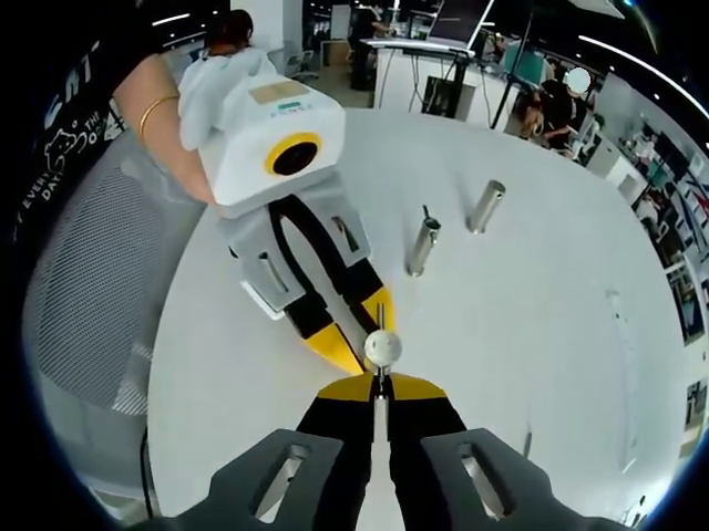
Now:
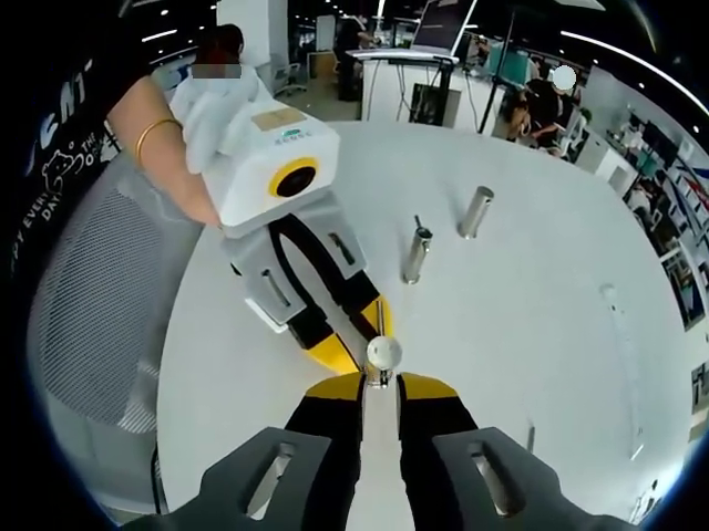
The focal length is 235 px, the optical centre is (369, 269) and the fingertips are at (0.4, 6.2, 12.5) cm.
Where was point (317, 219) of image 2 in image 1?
[320, 201]
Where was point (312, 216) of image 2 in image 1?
[315, 197]
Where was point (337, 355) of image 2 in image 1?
[336, 346]
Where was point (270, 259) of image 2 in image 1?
[269, 242]
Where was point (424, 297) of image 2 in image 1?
[429, 290]
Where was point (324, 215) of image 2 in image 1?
[327, 197]
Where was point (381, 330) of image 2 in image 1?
[381, 323]
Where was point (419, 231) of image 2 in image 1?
[427, 221]
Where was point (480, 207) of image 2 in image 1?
[491, 201]
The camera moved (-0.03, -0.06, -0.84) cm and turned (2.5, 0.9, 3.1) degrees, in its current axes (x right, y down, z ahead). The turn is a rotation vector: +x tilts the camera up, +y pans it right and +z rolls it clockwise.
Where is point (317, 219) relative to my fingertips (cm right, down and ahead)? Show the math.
Match in image 1: (320, 201)
Lens distortion: small
With the camera's turn undone = (320, 201) rotated by (-2.5, -0.9, -3.1) degrees = (313, 215)
Disparity in x = 313 - 317 = -4 px, too small to triangulate
Depth by eye ≈ 15.4 cm
Right of the camera ≈ -3.5 cm
Down from the camera ≈ -3.4 cm
From the fingertips = (right, down, depth) - fingertips = (-3.5, -3.4, 15.4) - (0.4, 6.2, 12.5) = (-3.9, -9.6, 2.9) cm
Would the fingertips close on that exact spot? no
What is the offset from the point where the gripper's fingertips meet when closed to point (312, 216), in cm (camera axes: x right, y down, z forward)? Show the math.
Match in image 1: (315, 197)
Lens distortion: small
With the camera's turn undone = (315, 197) rotated by (-2.5, -0.9, -3.1) degrees = (308, 211)
Disparity in y = 211 - 216 = -5 px, too small to triangulate
Depth by eye ≈ 15.2 cm
Right of the camera ≈ -3.8 cm
Down from the camera ≈ -3.6 cm
From the fingertips = (right, down, depth) - fingertips = (-3.8, -3.6, 15.2) - (0.4, 6.2, 12.5) = (-4.2, -9.8, 2.7) cm
Would the fingertips close on that exact spot? no
